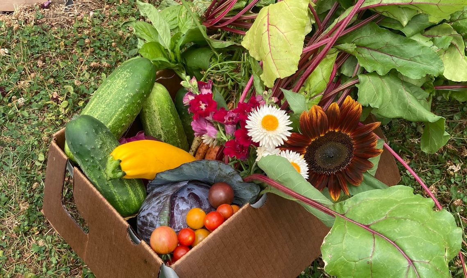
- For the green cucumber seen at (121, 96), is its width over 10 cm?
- no
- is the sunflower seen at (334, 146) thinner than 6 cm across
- no
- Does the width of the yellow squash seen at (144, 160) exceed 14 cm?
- no
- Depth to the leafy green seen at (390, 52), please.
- It's about 82.9 cm away.
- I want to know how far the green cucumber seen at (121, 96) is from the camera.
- 87.6 cm from the camera.
